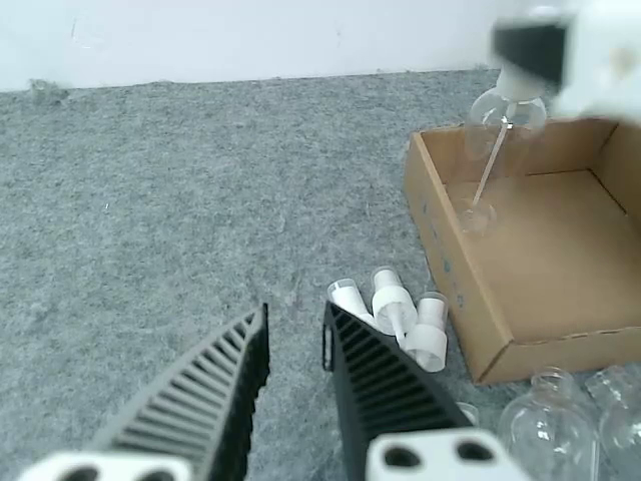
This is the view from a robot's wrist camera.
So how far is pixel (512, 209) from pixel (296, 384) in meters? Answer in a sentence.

The straight-line distance between pixel (512, 209) and pixel (296, 384) is 0.204 meters.

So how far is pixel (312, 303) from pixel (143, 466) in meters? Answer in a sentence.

The straight-line distance between pixel (312, 303) and pixel (143, 466) is 0.220 meters.

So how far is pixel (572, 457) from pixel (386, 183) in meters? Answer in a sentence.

The straight-line distance between pixel (572, 457) and pixel (386, 183) is 0.224 meters.

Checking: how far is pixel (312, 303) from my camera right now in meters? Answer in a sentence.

The camera is separated from pixel (312, 303) by 0.289 meters.

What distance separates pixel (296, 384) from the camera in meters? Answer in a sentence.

Pixel (296, 384) appears at a camera distance of 0.255 meters.

